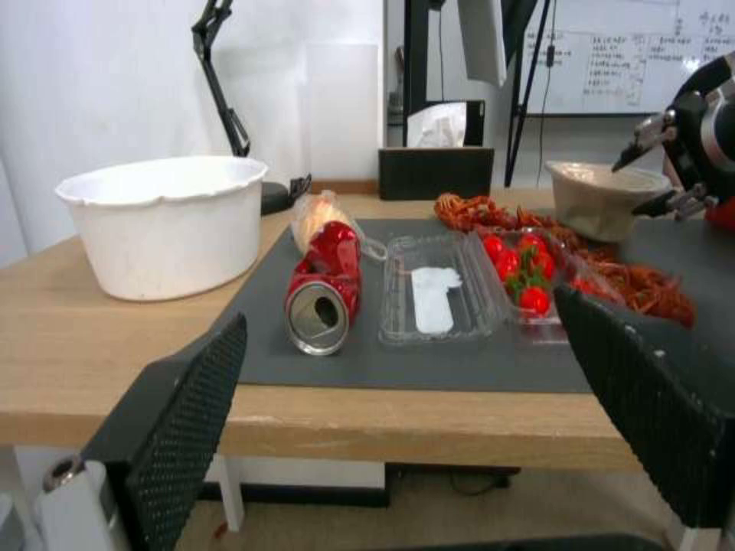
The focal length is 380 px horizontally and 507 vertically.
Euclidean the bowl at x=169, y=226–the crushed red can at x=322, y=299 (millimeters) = 189
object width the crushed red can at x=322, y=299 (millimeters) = 61
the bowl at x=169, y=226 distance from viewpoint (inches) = 15
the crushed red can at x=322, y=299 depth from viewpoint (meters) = 0.31
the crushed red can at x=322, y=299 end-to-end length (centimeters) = 13
